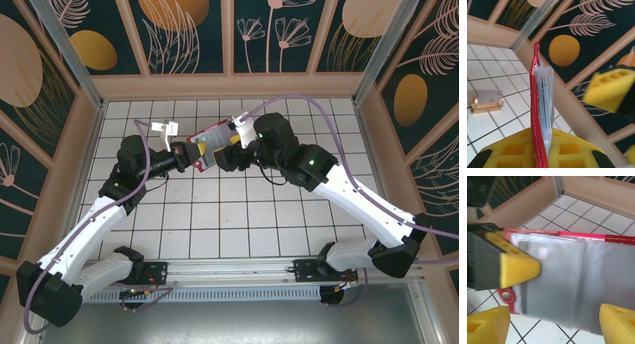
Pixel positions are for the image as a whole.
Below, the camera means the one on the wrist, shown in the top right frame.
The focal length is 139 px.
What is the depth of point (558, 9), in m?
0.761
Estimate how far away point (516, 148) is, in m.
0.071
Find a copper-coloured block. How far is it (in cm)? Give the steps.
Location: (487, 102)
Endpoints: (469, 103), (503, 98)
Apparent span = sqrt((503 - 469)^2 + (103 - 98)^2) = 34 px
Real span: about 11.3 cm
Depth = focal length * real span / apparent span = 139 * 11.3 / 34 = 46.2 cm
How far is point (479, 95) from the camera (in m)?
0.423
